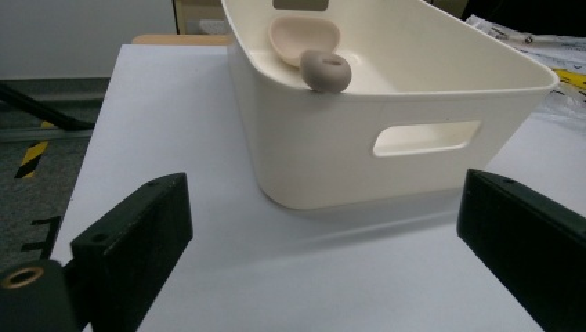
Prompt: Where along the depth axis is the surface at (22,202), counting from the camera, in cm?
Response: 90.9 cm

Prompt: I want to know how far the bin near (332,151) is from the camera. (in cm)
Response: 16.4 cm

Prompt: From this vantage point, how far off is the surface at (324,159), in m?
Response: 0.167 m

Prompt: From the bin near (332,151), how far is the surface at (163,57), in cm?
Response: 27.7 cm

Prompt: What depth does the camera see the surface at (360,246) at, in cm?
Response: 18.9 cm

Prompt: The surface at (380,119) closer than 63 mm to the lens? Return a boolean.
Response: False

